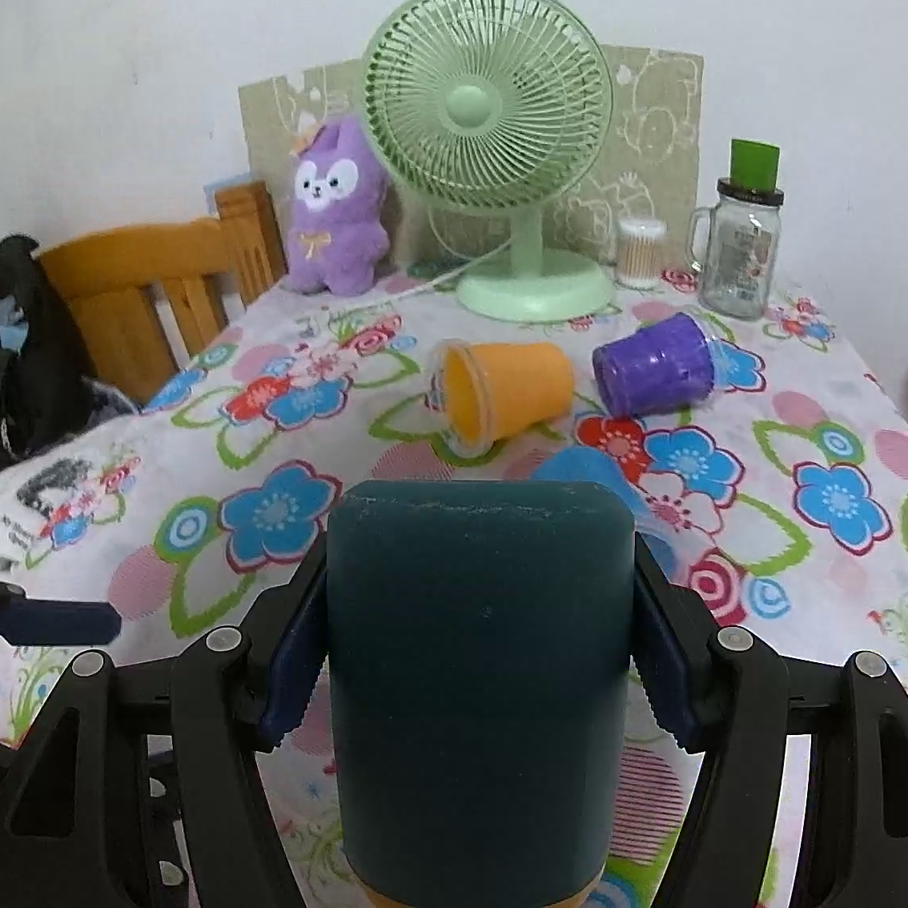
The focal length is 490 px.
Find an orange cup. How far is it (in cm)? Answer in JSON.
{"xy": [504, 387], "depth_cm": 29.5}
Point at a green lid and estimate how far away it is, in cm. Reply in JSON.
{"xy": [755, 165], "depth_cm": 38.1}
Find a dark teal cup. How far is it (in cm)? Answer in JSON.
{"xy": [480, 676], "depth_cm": 7.7}
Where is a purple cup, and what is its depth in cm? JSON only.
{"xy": [656, 363], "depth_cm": 31.6}
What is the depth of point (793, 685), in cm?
6.2
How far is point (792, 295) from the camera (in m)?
0.521
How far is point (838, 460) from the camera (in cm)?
29.1
